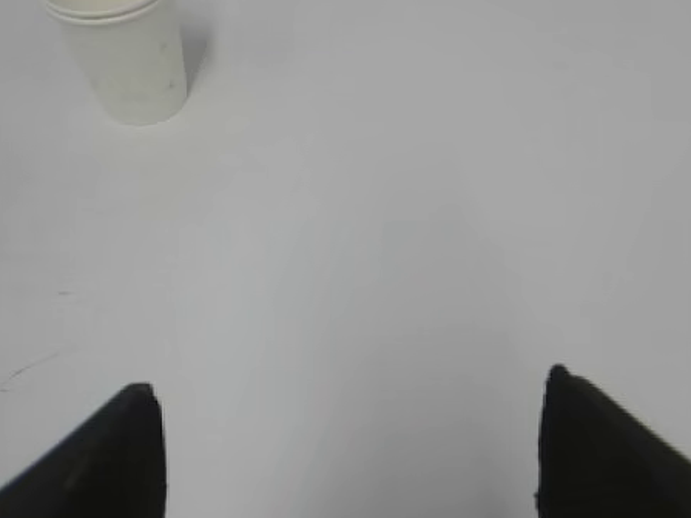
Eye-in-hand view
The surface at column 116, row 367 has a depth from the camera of 36.9 cm.
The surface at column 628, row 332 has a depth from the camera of 37.5 cm.
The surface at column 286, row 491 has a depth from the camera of 33.3 cm.
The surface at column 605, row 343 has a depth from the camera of 37.2 cm.
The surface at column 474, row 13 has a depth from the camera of 52.0 cm.
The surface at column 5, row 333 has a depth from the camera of 38.1 cm.
